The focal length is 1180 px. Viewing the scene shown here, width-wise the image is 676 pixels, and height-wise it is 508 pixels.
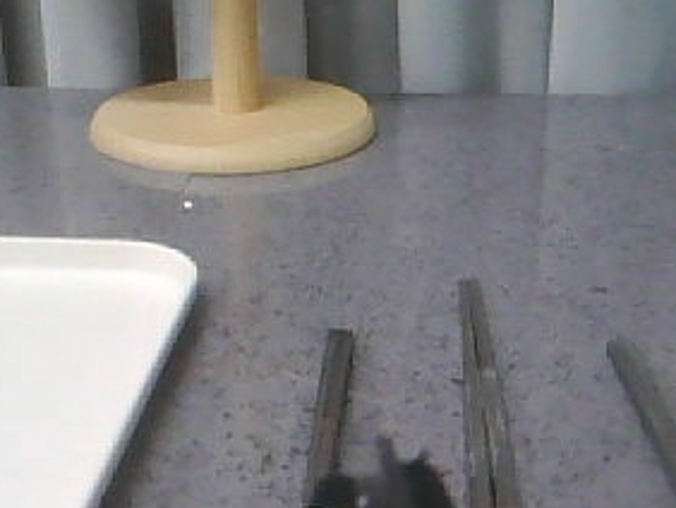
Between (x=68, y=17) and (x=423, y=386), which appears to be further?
(x=68, y=17)

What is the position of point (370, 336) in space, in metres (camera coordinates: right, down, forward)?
(0.011, 0.028, 0.400)

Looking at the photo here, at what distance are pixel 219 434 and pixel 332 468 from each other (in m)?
0.04

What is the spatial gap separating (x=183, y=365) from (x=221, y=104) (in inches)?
10.37

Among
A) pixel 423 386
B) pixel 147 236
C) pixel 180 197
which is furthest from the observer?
pixel 180 197

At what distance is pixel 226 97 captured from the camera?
619 millimetres

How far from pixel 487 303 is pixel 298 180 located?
15.4cm

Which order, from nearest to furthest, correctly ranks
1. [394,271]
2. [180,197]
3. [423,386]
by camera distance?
[423,386], [394,271], [180,197]

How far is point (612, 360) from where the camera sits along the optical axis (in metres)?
0.38

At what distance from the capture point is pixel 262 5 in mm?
672

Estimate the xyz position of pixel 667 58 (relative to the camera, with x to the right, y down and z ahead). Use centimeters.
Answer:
(19.2, -11.4, 68.5)

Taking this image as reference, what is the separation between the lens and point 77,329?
0.41 meters

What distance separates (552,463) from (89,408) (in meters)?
0.14

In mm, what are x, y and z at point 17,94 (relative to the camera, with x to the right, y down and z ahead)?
(-187, -93, 694)

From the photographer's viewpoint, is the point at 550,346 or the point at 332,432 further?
the point at 550,346

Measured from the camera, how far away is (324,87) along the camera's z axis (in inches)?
26.19

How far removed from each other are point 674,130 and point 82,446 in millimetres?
392

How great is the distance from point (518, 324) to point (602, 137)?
0.23m

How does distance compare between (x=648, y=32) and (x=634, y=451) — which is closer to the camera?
(x=634, y=451)

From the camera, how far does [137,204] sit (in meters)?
0.52

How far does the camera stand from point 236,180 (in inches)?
21.70

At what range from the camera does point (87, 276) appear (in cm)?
44.3

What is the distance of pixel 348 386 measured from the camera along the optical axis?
369 millimetres
